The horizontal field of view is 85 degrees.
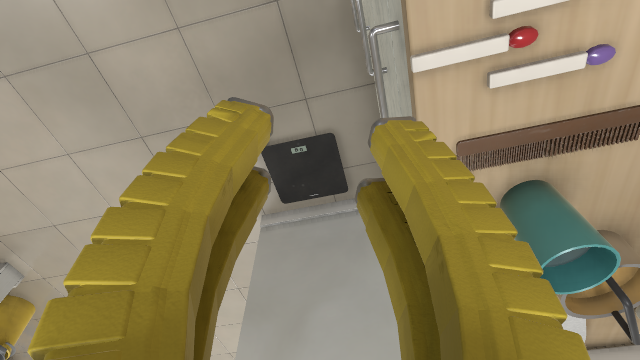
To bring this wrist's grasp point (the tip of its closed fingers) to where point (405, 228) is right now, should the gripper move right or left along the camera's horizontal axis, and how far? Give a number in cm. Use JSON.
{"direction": "right", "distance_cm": 3.3}

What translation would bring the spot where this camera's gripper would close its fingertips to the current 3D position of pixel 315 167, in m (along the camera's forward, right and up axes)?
(1.278, -0.017, 0.043)

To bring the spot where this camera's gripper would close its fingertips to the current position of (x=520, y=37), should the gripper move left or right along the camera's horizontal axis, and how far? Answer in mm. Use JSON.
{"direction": "right", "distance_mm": 165}

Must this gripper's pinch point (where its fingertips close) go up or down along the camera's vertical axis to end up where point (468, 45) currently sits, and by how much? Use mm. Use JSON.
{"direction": "up", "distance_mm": 104}

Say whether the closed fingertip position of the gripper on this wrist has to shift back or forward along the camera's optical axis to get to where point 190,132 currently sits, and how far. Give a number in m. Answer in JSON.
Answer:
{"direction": "back", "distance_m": 0.034}

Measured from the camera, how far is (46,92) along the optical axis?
1261 millimetres

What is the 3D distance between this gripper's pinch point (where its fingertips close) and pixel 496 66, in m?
0.244

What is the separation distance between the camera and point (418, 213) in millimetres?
102

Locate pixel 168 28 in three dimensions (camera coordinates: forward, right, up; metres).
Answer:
(1.127, -0.486, 0.486)

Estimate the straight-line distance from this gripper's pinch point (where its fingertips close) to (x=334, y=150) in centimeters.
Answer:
123.4

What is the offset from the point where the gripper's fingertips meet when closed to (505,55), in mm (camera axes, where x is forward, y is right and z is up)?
(157, 161, 100)

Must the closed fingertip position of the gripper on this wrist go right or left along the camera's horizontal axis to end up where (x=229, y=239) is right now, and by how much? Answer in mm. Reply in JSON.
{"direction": "left", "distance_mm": 30}

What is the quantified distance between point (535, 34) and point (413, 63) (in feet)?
0.324

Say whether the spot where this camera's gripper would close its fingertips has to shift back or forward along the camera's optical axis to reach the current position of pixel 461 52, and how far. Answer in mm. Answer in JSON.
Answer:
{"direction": "forward", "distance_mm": 148}

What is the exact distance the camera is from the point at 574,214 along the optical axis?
336mm

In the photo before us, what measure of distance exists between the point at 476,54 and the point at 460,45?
1.6cm

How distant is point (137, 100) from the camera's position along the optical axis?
1.278 m

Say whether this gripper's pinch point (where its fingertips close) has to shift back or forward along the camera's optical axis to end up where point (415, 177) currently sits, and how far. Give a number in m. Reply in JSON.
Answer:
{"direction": "back", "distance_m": 0.039}

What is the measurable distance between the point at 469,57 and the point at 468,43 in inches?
0.45

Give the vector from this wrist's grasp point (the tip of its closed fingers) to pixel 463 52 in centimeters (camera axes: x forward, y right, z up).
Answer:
(14.8, 12.1, 9.9)
